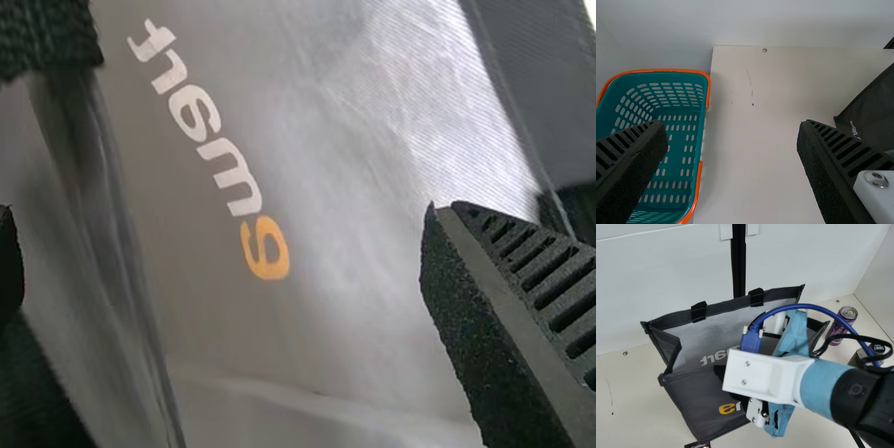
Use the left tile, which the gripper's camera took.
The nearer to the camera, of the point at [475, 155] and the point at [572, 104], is the point at [572, 104].
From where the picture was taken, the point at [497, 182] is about 195 millimeters away.
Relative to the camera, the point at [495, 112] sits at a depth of 186 millimeters.
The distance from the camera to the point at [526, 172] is 187 millimeters.
